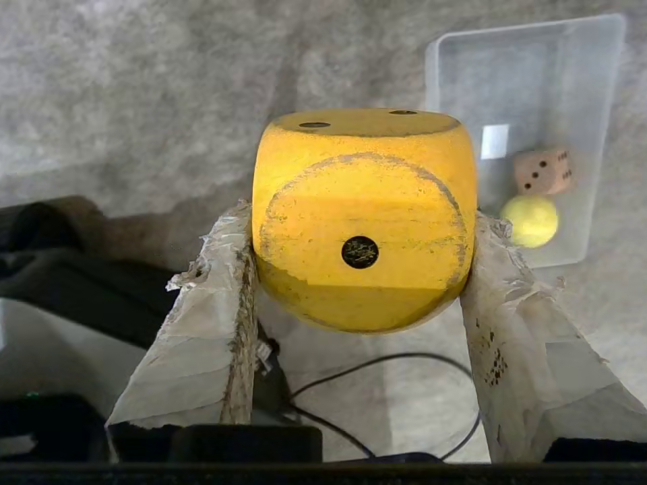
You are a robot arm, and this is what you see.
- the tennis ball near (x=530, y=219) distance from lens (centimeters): 51.9
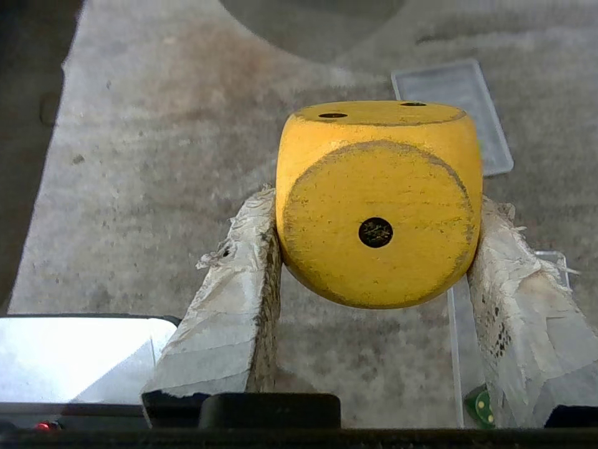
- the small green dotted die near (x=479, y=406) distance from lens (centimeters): 54.8
